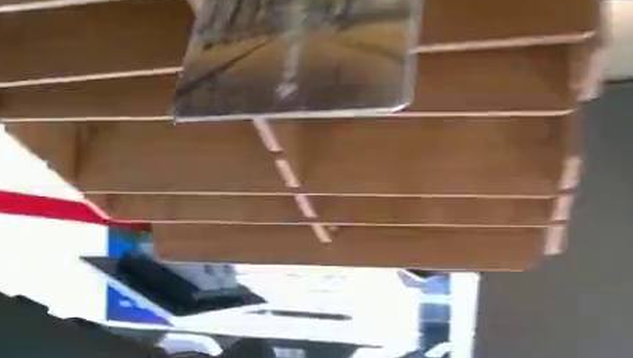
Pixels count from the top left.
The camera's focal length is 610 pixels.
Guess how far pixel <396, 95> is from the lens. Report lengths in cm.
12.2
What is the true 3D distance from pixel <89, 165> to pixel <396, 95> (cm)?
18.3
Pixel <89, 165> is less than 60 cm from camera, true? Return a boolean.
True
